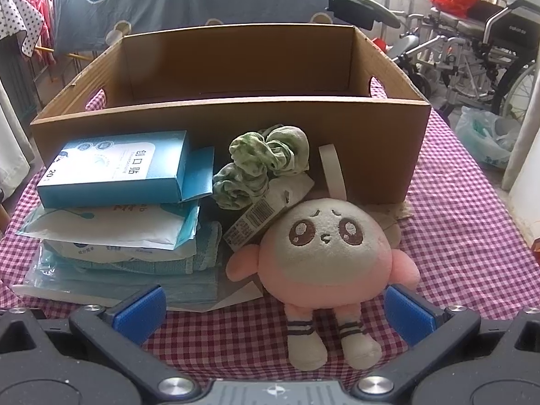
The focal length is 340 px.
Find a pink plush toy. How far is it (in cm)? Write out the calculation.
Position in the image: (325, 256)
Edges: (286, 323), (388, 243)
Apparent span = sqrt((388 - 286)^2 + (323 - 243)^2) = 130 px
True span ≈ 8.9 cm
Depth = focal length * true span / apparent span = 340 * 8.9 / 130 = 23.3 cm
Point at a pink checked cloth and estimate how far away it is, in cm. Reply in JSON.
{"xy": [473, 260], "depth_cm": 29.1}
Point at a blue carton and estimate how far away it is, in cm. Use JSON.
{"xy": [142, 167], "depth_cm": 21.8}
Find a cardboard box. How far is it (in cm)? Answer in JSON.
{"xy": [214, 82], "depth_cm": 49.9}
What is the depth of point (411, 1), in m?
1.489
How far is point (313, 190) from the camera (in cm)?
26.6
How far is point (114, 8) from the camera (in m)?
1.488
